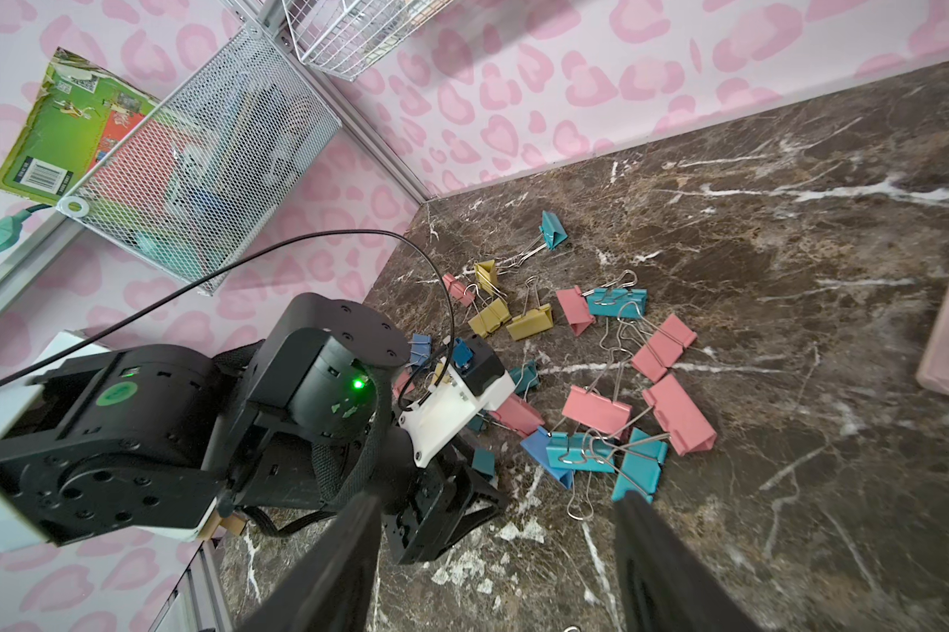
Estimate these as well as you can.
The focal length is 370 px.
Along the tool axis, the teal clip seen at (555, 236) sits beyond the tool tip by 40cm.
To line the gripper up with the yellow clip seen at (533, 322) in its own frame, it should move 4cm right and 11cm down.
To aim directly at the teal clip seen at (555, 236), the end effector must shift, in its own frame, down.
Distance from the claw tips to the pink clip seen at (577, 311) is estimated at 30cm.
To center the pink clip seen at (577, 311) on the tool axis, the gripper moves 9cm right and 9cm down.
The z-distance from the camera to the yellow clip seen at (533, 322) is 41cm.
